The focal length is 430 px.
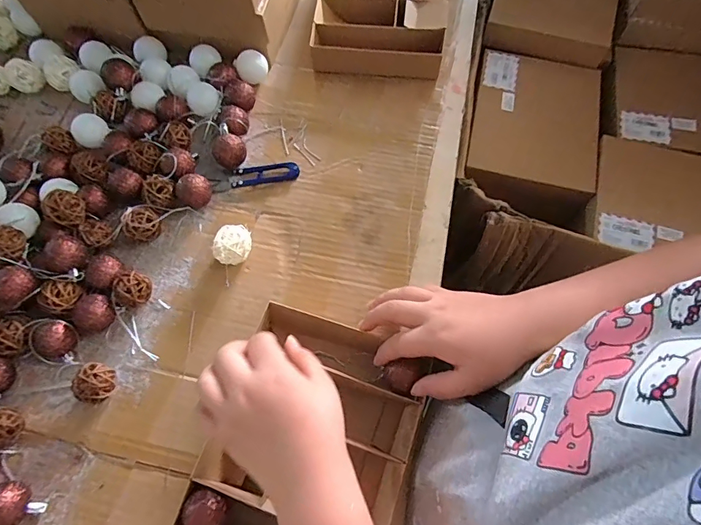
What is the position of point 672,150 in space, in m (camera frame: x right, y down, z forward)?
(0.416, -0.145, 0.553)

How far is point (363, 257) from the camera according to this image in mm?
462

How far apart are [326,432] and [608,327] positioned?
19.8cm

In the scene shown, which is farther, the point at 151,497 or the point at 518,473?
the point at 151,497

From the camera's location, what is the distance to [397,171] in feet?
1.658

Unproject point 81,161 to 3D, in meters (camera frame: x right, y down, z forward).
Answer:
(-0.305, -0.114, 0.483)

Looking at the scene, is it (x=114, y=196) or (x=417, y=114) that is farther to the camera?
(x=417, y=114)

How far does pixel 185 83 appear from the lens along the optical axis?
0.523 metres

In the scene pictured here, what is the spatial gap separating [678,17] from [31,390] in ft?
2.929

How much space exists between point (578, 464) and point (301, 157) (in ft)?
1.355

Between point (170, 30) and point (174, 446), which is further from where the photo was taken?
point (170, 30)

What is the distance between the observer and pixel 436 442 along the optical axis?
0.351 metres

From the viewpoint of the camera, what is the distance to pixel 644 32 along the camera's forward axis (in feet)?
1.967

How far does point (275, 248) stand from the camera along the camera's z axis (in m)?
0.470

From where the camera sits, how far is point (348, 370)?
42.1 cm

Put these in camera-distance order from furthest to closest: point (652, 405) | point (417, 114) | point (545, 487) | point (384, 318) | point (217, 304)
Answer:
point (417, 114)
point (217, 304)
point (384, 318)
point (545, 487)
point (652, 405)

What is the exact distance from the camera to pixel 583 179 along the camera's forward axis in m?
0.538

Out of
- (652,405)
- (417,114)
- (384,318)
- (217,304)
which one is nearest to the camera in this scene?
(652,405)

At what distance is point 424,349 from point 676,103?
0.618 m

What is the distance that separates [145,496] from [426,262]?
34.9 centimetres

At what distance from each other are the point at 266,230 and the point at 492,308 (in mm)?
256

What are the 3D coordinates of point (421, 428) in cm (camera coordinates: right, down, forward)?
(6.4, 15.0, 38.7)

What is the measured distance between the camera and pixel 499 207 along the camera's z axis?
0.503 m
